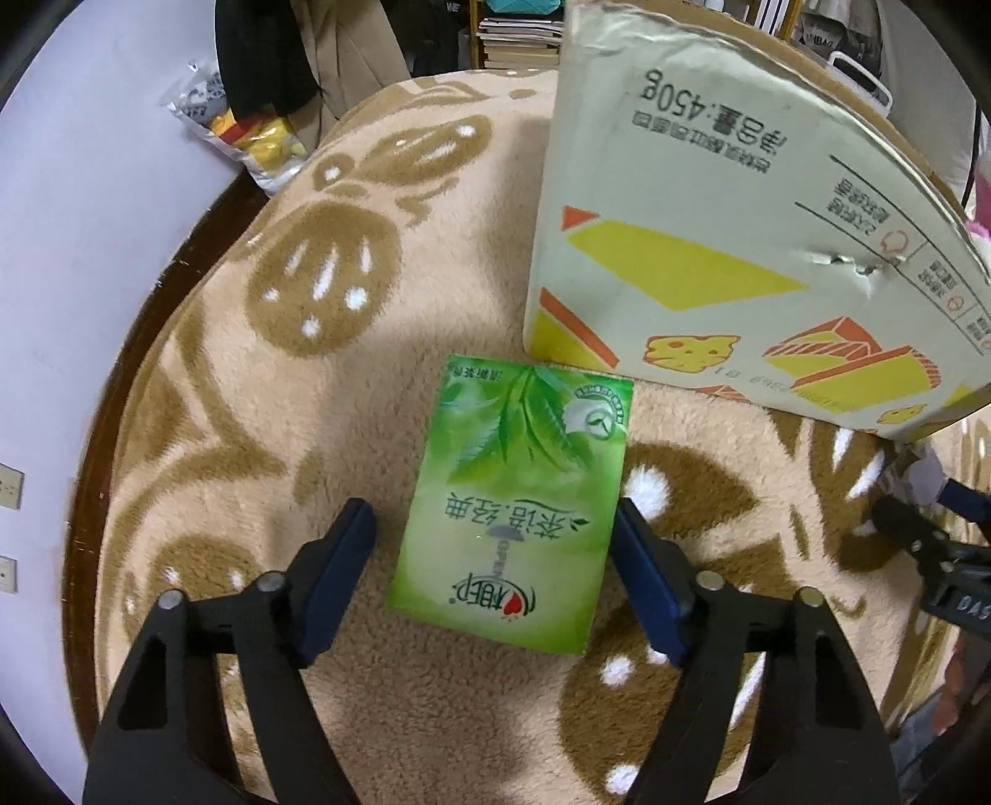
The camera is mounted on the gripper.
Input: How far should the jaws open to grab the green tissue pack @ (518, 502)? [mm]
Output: 50mm.
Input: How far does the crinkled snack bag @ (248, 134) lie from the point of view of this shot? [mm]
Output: 539mm.
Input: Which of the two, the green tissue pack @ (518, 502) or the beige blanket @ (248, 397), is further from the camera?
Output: The beige blanket.
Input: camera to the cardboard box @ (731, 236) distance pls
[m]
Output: 0.058m.
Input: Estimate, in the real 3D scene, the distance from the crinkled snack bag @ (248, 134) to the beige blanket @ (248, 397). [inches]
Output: 31.9in.
